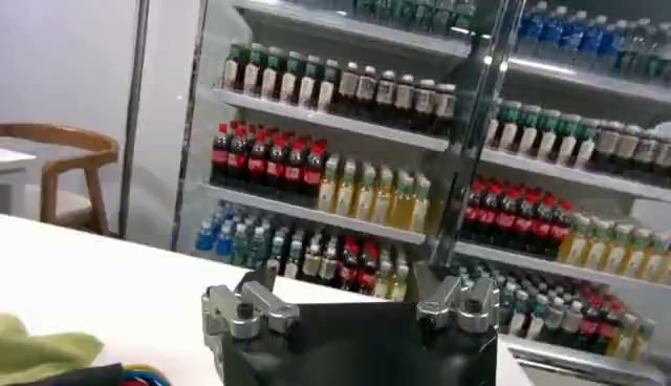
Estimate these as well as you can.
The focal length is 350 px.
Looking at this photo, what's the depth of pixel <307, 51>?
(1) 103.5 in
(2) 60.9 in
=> (2)
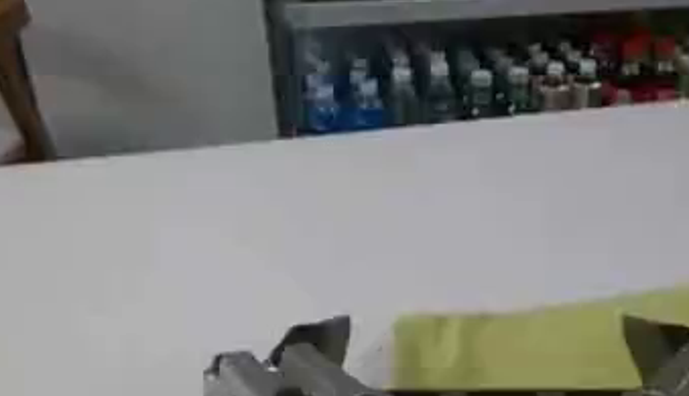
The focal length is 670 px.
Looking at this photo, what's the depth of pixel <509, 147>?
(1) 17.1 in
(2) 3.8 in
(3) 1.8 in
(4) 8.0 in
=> (1)
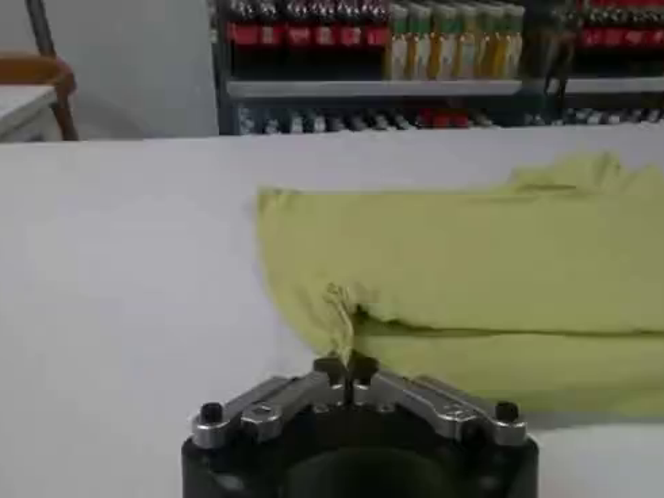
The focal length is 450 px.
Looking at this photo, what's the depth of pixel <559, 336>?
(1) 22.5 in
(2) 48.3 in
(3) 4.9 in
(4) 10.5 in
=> (4)
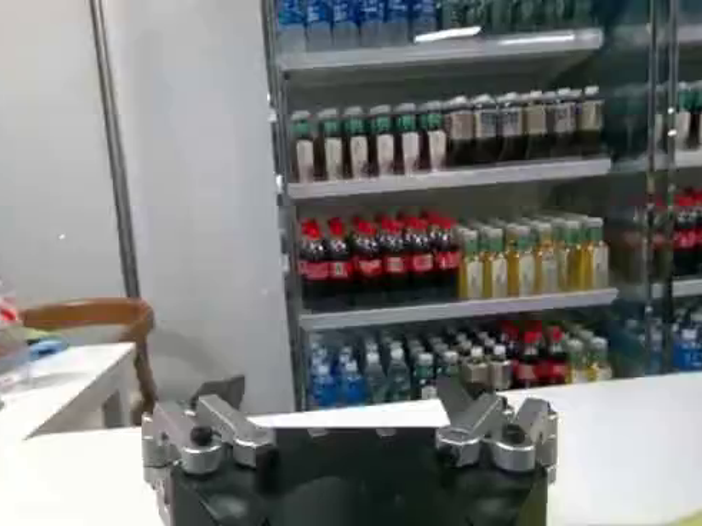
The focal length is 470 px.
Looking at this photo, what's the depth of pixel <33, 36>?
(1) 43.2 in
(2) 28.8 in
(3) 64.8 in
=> (3)
